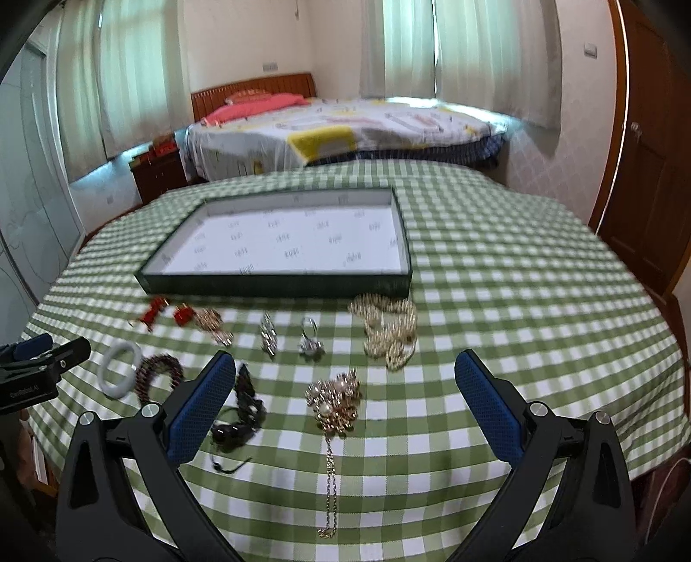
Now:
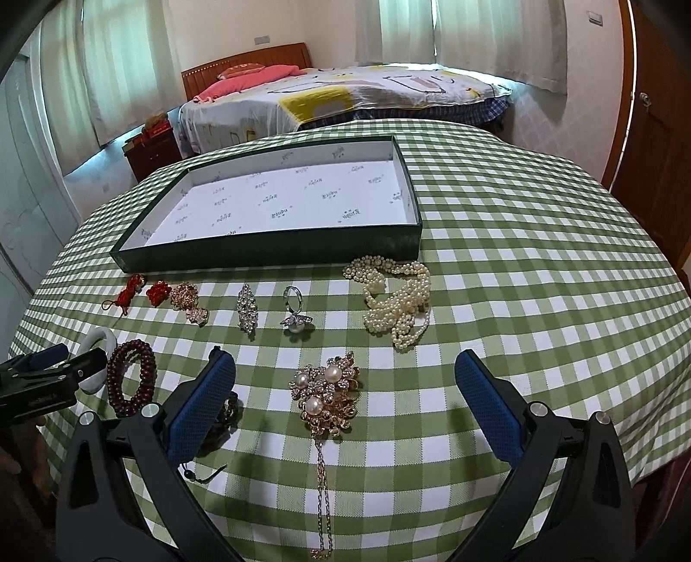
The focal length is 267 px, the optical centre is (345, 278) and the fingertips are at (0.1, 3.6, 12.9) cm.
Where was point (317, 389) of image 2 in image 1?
[328, 397]
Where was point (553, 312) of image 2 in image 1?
[519, 342]
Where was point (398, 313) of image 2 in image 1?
[391, 341]
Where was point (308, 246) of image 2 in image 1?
[318, 284]
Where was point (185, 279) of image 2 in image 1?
[208, 304]
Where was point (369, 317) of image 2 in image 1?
[367, 344]
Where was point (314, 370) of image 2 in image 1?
[325, 383]
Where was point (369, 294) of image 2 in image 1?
[367, 326]
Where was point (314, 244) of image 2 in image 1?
[323, 282]
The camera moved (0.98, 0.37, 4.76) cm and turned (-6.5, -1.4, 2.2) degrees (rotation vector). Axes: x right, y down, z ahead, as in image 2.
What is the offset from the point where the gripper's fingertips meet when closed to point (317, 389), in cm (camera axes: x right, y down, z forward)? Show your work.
In image 1: (328, 397)
Lens distortion: too large to triangulate
Estimated depth ≈ 13.1 cm
Right of the camera ≈ -1.5 cm
Down from the camera ≈ 5.8 cm
From the fingertips = (right, down, depth) − fingertips = (-1.5, 5.8, 13.1) − (0.1, 3.6, 12.9) = (-1.6, 2.2, 0.2) cm
Between the fingers? no
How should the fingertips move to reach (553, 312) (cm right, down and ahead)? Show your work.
In image 1: (519, 342)
Lens distortion: too large to triangulate
Estimated depth ≈ 15.4 cm
Right of the camera ≈ 15.5 cm
Down from the camera ≈ 2.5 cm
From the fingertips = (right, down, depth) − fingertips = (15.5, 2.5, 15.4) − (0.1, 3.6, 12.9) = (15.4, -1.1, 2.5) cm
Between the fingers? no
